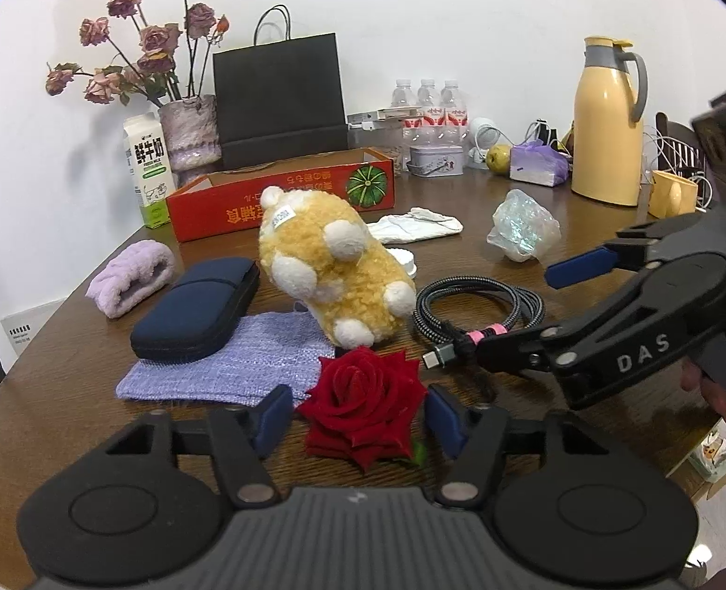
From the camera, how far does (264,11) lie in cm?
57.0

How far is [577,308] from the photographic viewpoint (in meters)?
0.230

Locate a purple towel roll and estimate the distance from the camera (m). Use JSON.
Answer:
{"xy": [131, 279], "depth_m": 0.278}

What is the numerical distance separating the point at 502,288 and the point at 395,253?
0.098 meters

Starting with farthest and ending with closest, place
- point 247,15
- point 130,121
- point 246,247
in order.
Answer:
1. point 247,15
2. point 130,121
3. point 246,247

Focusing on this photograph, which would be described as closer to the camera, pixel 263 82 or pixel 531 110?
pixel 263 82

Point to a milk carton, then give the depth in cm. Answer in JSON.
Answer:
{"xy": [147, 171], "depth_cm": 54.1}

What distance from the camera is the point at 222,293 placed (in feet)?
0.755

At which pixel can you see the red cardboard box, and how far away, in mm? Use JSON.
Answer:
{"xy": [220, 210], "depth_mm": 446}

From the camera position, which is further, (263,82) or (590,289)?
(263,82)

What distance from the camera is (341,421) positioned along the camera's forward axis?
12.9cm

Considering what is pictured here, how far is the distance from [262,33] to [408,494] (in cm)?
86.0

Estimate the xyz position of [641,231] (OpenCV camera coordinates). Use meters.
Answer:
(0.177, -0.041, 0.166)

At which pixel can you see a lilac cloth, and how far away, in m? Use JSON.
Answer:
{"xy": [230, 362], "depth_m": 0.187}

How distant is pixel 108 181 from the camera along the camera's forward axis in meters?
0.656

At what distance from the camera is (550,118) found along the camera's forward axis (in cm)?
81.4

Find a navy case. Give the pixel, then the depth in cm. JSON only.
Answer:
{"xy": [196, 312], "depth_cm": 20.6}

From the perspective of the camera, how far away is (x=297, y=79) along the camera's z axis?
577 mm

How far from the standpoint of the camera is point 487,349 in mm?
160

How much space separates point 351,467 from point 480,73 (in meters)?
0.930

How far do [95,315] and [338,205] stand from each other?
1.009 feet

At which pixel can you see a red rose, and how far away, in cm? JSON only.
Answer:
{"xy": [365, 405], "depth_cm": 13.2}

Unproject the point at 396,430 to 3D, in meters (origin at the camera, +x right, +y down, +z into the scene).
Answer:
(0.014, 0.054, 0.131)
